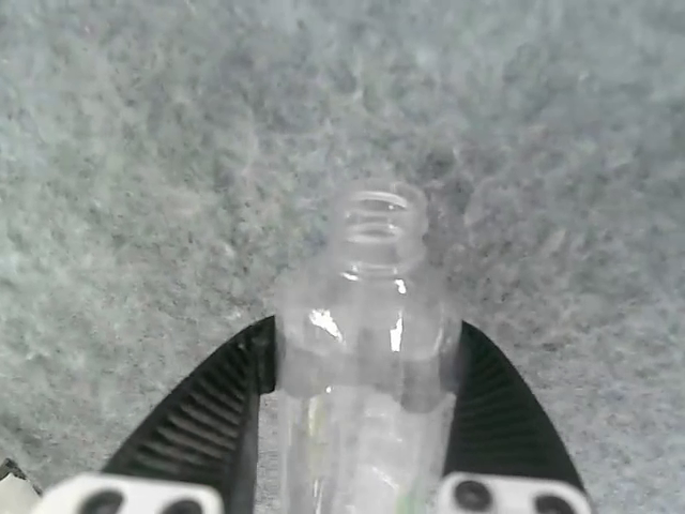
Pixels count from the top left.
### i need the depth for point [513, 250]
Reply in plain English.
The z-distance from the camera to point [513, 250] is 4.9 inches.

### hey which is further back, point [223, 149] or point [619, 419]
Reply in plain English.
Of point [223, 149] and point [619, 419], the camera is farther from point [619, 419].

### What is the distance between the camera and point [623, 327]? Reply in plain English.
Point [623, 327] sits 5.2 inches from the camera.

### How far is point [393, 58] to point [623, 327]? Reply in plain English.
Point [393, 58] and point [623, 327] are 3.7 inches apart.

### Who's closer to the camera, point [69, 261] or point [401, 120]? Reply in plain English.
Comparing point [69, 261] with point [401, 120], the nearer to the camera is point [401, 120].

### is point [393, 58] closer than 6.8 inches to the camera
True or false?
True.

